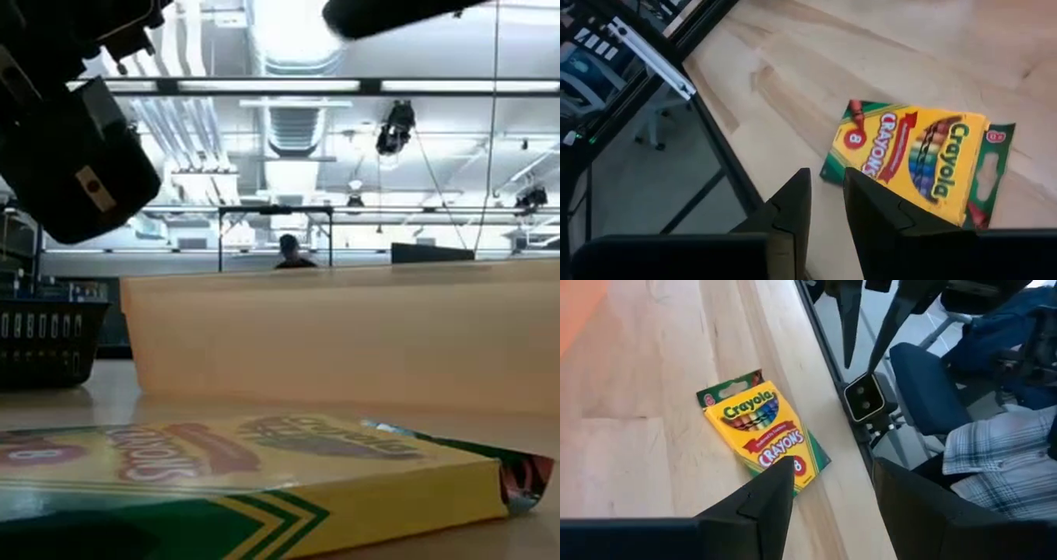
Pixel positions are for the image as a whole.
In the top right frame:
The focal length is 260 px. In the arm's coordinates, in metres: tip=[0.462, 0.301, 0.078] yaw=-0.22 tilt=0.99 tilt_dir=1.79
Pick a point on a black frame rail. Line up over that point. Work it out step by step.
Black frame rail: at (715, 140)
Going straight down, the gripper lands at: (890, 216)
Error right in the image ≈ -0.184 m
Error up in the image ≈ 0.103 m
Image right, in the arm's axes = (cos(yaw), sin(yaw)) = (cos(-0.22), sin(-0.22)) = (0.976, -0.218)
Image up, in the arm's axes = (-sin(yaw), cos(yaw)) = (0.218, 0.976)
Move = error right × image right + error up × image up = -0.184 × (0.976, -0.218) + 0.103 × (0.218, 0.976) = (-0.157, 0.141) m
New position = tip + move = (0.462, 0.301) + (-0.157, 0.141) = (0.305, 0.442) m
Distance to move = √((-0.157)² + 0.141²) = 0.211 m
Lined up before moving (within 0.02 m)? 0.211 ≥ 0.02, so no
